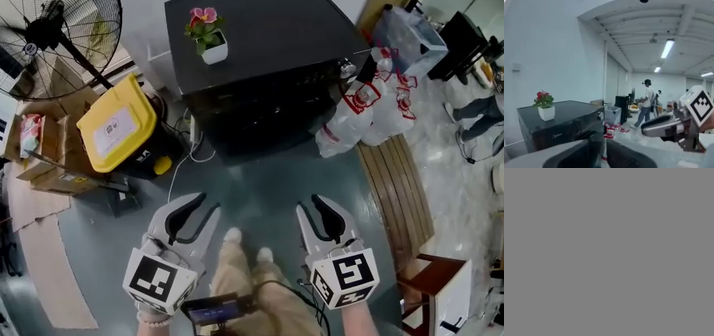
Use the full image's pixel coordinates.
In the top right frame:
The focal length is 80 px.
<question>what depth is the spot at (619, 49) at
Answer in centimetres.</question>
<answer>about 302.2 cm</answer>
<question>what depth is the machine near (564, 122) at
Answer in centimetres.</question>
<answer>about 31.8 cm</answer>
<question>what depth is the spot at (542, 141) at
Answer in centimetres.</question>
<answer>about 20.3 cm</answer>
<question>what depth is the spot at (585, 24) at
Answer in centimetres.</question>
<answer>about 150.3 cm</answer>
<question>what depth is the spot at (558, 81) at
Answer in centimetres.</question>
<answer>about 103.1 cm</answer>
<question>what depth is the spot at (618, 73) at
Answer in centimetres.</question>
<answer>about 378.8 cm</answer>
